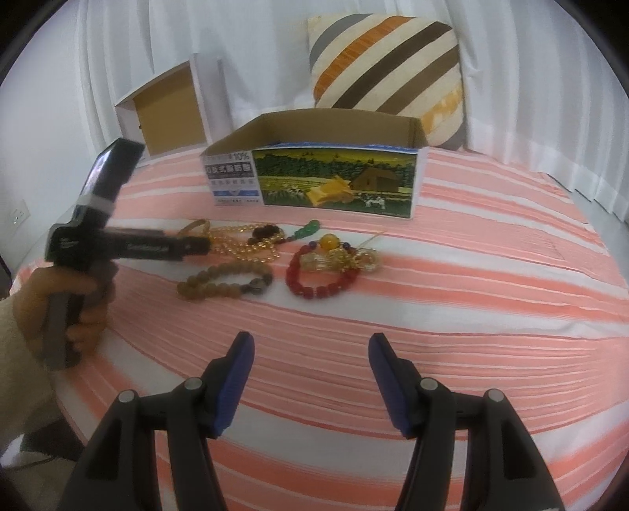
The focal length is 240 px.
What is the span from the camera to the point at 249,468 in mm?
101

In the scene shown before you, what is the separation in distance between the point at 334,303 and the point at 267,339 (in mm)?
58

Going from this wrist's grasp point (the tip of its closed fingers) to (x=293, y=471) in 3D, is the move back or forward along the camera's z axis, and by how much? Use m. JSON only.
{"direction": "back", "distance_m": 0.029}

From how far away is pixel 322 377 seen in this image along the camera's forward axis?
0.143m

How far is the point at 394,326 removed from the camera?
0.165 meters

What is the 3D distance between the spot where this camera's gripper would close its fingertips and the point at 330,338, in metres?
0.038

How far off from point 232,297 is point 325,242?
0.098m

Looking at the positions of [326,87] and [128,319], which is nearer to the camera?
[128,319]

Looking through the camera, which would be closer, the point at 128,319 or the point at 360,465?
the point at 360,465

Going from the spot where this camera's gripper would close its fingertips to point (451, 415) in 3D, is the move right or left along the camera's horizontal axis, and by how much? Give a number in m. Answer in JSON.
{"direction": "right", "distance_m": 0.043}

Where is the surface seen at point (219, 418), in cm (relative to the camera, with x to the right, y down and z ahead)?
(-2.9, 4.8, 6.4)

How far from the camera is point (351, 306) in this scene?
0.597 ft

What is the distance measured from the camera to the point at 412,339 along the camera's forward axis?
0.508ft

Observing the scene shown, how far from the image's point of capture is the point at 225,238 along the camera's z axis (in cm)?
25.5

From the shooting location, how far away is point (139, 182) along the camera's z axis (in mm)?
523

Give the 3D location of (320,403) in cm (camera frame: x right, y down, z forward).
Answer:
(0.7, 8.0, 13.0)

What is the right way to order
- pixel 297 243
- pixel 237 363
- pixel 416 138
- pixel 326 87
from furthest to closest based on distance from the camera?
1. pixel 326 87
2. pixel 416 138
3. pixel 297 243
4. pixel 237 363

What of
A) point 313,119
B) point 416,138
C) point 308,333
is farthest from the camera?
point 313,119

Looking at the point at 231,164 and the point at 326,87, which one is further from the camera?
the point at 326,87

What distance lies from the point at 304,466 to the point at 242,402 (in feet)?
0.185

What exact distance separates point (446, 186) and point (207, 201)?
379mm

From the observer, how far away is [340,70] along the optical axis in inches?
16.38

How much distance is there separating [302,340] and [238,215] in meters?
0.199

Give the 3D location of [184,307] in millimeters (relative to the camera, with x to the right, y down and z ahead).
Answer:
(-112, 32, 194)

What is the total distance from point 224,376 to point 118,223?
1.495 ft

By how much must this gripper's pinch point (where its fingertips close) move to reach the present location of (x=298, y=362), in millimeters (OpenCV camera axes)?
(-9, 23, 23)

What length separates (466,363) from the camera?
134 millimetres
